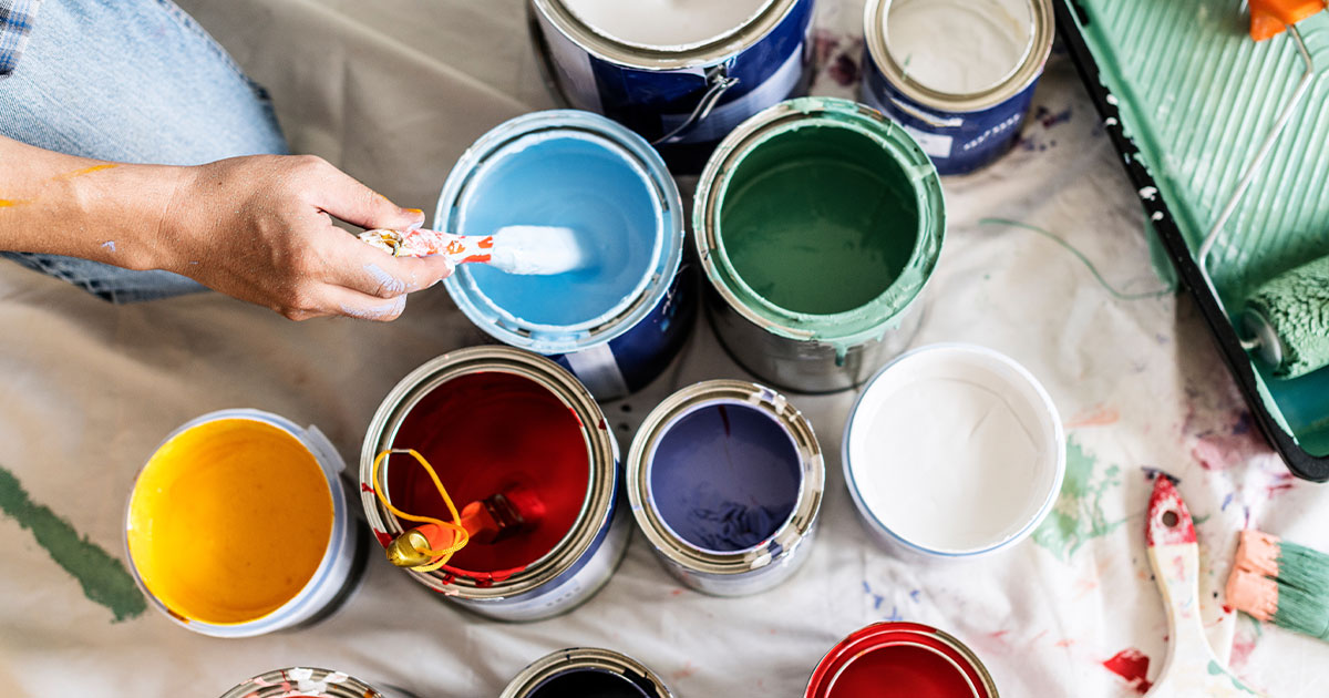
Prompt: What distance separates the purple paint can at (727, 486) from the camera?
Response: I'd say 71.1 centimetres.

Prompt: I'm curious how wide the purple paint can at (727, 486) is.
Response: It measures about 10.7 centimetres.

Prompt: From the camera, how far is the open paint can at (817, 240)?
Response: Close to 73.0 centimetres.

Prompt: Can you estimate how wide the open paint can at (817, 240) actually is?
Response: 13.9 centimetres, roughly.

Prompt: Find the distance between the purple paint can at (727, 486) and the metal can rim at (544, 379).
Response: Around 12.4 centimetres, point to point.

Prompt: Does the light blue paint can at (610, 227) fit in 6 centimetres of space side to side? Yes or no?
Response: No.

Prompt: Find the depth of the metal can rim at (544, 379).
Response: 66.6 centimetres.

